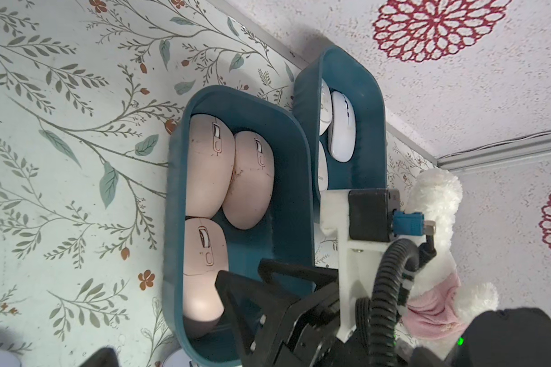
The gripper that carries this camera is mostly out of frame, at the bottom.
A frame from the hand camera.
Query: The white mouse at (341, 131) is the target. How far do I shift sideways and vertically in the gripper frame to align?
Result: The gripper should go 0.119 metres right and 0.052 metres down.
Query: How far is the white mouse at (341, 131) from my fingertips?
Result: My estimate: 0.438 metres.
